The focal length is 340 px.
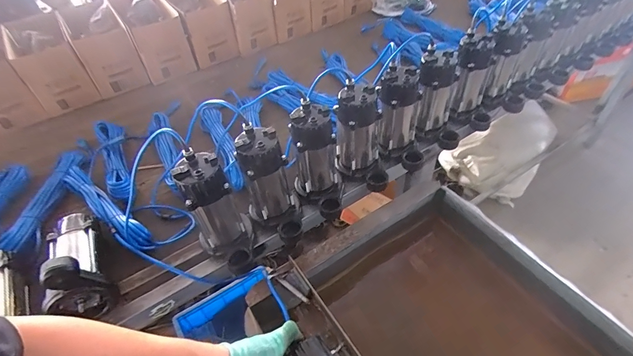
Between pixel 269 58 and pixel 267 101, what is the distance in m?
0.368

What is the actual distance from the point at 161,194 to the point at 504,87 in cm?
102.5

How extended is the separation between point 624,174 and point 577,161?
226 mm

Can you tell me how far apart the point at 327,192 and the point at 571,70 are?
0.992 m

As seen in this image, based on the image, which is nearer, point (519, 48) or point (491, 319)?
point (491, 319)

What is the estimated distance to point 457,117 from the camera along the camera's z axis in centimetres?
98.5

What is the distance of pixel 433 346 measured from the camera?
28.81 inches

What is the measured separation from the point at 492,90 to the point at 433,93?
26.3 cm

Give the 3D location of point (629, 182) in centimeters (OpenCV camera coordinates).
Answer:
(162.1, 2.1, 177.8)

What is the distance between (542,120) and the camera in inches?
74.61

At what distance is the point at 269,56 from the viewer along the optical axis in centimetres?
137.3

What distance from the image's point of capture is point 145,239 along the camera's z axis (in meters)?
0.770

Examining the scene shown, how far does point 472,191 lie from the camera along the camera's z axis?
1.781 metres

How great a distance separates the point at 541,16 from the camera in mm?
969

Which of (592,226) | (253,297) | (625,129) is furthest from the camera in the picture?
(625,129)

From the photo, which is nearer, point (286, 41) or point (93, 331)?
point (93, 331)

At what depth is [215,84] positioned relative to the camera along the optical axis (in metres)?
1.299

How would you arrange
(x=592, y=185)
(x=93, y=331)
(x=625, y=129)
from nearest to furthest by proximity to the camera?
(x=93, y=331) < (x=592, y=185) < (x=625, y=129)

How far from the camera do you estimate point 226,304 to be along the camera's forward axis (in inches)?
54.45

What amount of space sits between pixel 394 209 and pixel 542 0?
807mm

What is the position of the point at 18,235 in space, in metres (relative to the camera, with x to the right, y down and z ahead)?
(-0.693, 0.134, 0.799)

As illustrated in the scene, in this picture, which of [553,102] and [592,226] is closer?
[592,226]

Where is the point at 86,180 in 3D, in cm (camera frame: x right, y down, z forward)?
(-59.7, 0.6, 89.2)
